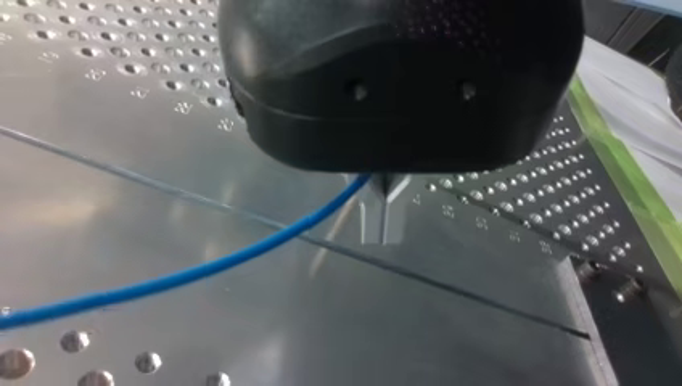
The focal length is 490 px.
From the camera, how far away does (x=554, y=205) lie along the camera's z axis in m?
0.307

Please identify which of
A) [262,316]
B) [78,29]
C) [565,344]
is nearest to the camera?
[262,316]

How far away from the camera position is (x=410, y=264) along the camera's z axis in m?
0.212

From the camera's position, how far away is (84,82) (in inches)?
8.33

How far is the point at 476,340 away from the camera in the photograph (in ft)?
0.641

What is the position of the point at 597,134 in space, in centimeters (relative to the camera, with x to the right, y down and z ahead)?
(22.5, -6.6, 43.9)

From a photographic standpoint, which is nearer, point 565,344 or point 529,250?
point 565,344

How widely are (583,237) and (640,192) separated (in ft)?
0.421

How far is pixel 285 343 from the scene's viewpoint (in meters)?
0.159

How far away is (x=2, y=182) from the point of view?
0.523ft

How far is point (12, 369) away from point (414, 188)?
18.6 cm

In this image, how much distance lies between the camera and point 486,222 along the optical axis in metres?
0.261

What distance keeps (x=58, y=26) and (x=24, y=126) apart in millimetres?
80

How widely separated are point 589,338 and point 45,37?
28.4 cm

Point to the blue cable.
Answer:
(200, 272)

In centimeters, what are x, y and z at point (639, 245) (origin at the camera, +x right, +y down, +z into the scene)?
(18.8, 2.4, 31.5)

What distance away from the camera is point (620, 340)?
0.227 meters

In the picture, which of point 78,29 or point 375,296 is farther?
point 78,29
